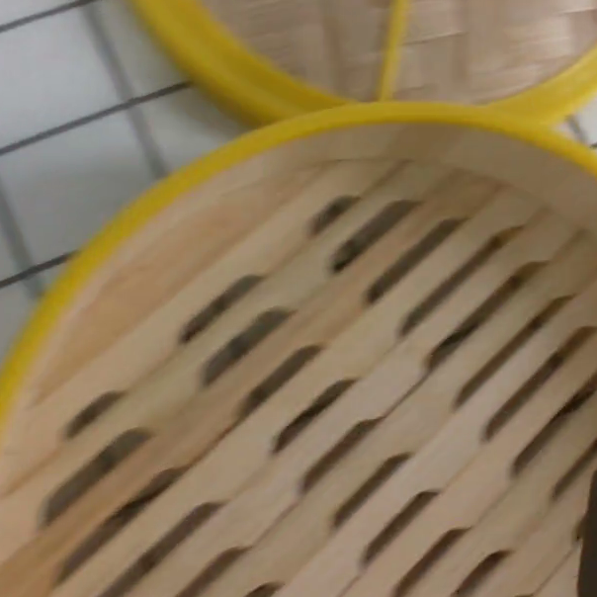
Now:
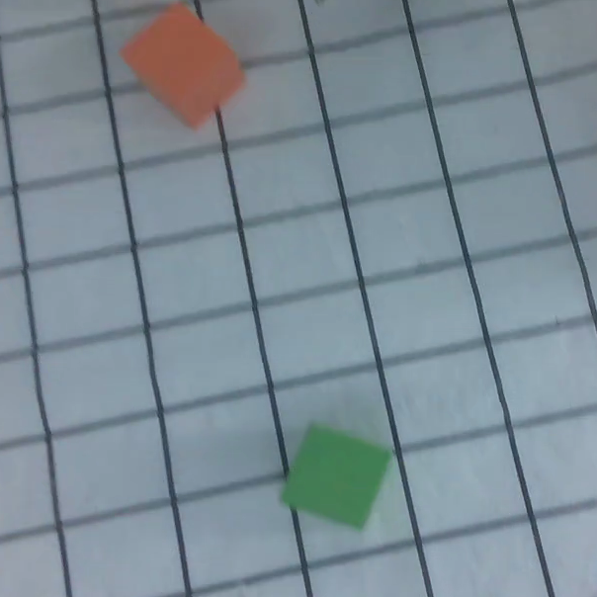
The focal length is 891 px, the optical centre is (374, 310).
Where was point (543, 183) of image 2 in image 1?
out of view
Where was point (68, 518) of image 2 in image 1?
out of view
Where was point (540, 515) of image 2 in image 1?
out of view
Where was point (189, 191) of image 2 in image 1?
out of view
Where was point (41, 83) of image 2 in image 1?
out of view
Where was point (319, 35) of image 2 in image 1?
out of view
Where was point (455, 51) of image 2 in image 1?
out of view
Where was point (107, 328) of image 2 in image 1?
out of view
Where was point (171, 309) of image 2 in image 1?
out of view
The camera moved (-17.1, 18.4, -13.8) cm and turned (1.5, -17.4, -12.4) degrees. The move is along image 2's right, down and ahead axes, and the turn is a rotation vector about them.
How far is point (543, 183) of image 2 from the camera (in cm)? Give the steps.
Same point in image 1: out of view, so can't triangulate
Depth by eye ~ 40.0 cm
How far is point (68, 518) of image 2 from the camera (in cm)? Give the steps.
Same point in image 1: out of view, so can't triangulate
Depth by eye ~ 37.2 cm
